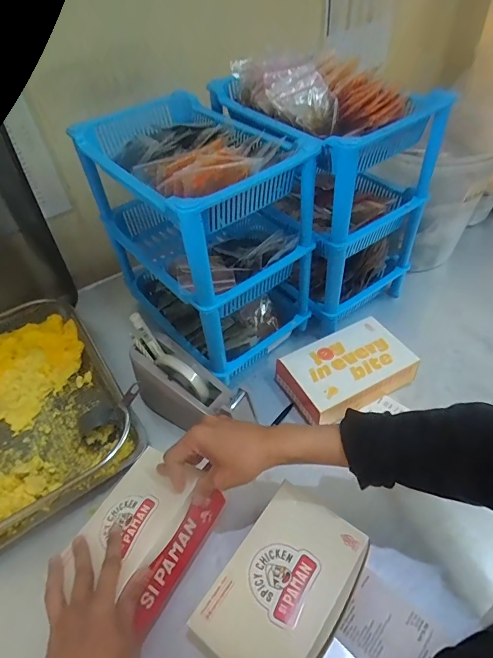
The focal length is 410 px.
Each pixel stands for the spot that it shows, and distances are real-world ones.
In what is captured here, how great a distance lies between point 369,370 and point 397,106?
0.356m

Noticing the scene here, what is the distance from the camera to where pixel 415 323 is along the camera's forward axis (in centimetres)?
69.9

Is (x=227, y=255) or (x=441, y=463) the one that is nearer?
(x=441, y=463)

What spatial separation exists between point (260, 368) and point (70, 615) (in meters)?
0.402

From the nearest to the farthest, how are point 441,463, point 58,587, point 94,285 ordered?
point 441,463
point 58,587
point 94,285

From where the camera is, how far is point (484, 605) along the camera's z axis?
446mm

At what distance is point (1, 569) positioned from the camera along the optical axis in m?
0.501

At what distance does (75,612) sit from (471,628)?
0.397 metres

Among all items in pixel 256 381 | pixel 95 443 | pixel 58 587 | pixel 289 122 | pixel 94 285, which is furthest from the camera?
pixel 94 285

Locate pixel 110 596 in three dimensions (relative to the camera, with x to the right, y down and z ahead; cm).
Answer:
(-12.6, 24.7, 38.2)

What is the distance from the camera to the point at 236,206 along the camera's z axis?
46.0cm

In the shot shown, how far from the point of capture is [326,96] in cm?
53.8

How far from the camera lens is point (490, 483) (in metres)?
0.351

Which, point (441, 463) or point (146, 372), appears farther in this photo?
point (146, 372)

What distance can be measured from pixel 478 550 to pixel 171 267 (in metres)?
0.517

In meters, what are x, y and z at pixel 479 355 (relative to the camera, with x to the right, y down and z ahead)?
(0.374, 0.042, 0.665)

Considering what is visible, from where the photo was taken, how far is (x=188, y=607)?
46.6cm

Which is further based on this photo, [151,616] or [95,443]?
[95,443]

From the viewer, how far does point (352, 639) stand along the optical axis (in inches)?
17.01

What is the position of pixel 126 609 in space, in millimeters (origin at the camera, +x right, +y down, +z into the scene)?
(-111, 258, 382)

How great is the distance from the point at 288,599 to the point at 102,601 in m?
0.178

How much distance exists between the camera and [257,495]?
53.6 cm

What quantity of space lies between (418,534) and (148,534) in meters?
0.315
